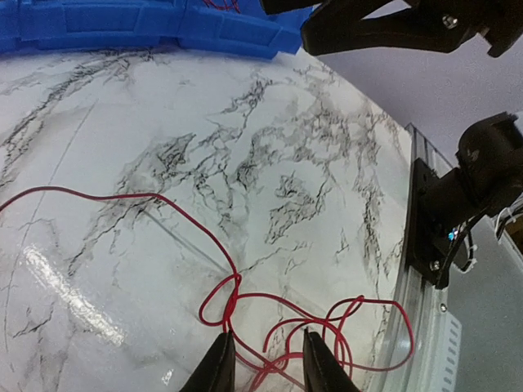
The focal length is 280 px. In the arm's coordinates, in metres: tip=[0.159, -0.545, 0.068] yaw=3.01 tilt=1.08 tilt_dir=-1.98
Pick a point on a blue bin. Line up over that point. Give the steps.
Blue bin: pixel (62, 24)
Where the gripper would land: (223, 350)
Gap right in the image: about -0.181 m
Gap up in the image: about 0.208 m
Image right, in the arm's axes = (cos(yaw), sin(yaw)) = (cos(3.01), sin(3.01)) = (-0.991, 0.131)
Image up, in the arm's axes = (-sin(yaw), cos(yaw)) = (-0.131, -0.991)
Move = gap right * image right + gap up * image up = -0.181 * (-0.991, 0.131) + 0.208 * (-0.131, -0.991) = (0.152, -0.230) m
Goal = tip + move = (0.159, -0.545) + (0.152, -0.230) = (0.311, -0.775) m
Distance to move = sqrt(0.152^2 + (-0.230)^2) = 0.276 m
Already lined up (within 0.02 m)? 0.276 >= 0.02, so no
